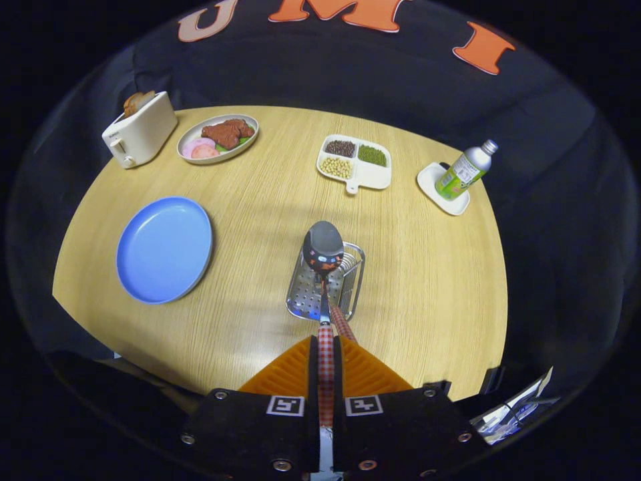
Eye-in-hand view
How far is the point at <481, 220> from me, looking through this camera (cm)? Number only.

41.2

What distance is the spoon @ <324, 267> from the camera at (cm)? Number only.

19.1

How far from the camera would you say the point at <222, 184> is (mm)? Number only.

382

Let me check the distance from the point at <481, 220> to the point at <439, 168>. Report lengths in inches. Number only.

7.1

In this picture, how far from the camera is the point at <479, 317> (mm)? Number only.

310

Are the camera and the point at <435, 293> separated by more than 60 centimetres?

No

